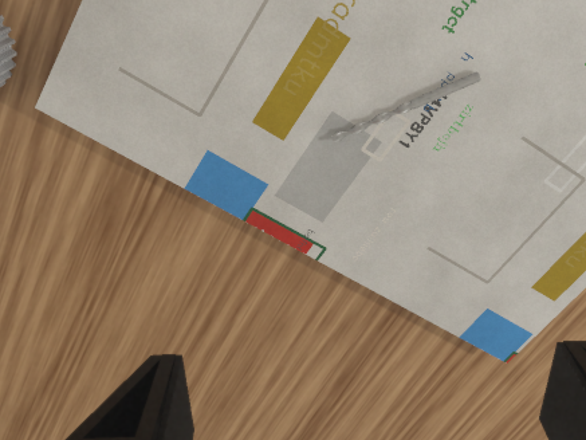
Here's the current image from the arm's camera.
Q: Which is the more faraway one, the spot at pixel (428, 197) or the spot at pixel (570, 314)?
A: spot at pixel (570, 314)
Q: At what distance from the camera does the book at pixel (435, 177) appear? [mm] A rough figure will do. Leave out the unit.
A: 243
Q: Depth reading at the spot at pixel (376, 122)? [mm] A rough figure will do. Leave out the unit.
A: 228
